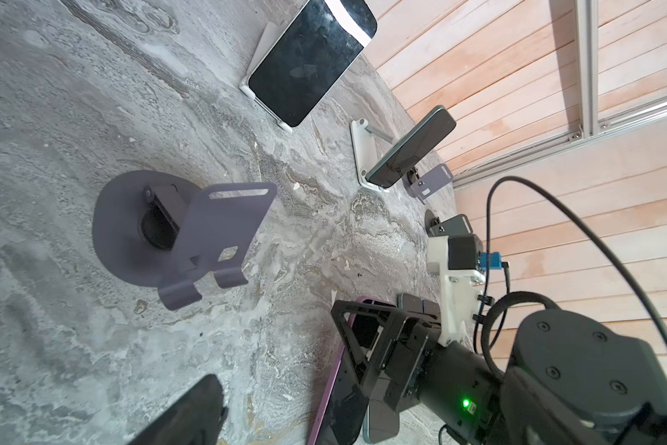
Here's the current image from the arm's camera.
Input: Is the white stand at pixel x=363, y=130 supposed to come closer to the camera or go farther from the camera to get to the grey-purple phone stand at pixel x=193, y=222?
Output: Closer.
Input: Which direction, right or left, takes the gripper farther from the grey-purple phone stand at pixel x=193, y=222?
Output: Right.
Input: Quick check: is the white stand at pixel x=363, y=130 within 2 centimetres of the gripper's aim line? Write 1 for yes and 0 for no.
Output: 1
